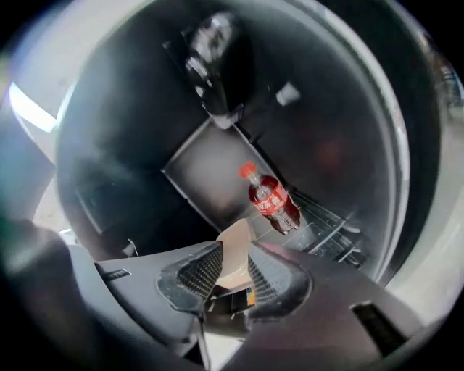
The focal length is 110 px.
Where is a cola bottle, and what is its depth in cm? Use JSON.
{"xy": [272, 199], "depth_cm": 17.8}
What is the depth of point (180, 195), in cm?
39.9
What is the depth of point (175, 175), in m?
0.389
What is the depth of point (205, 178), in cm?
38.6
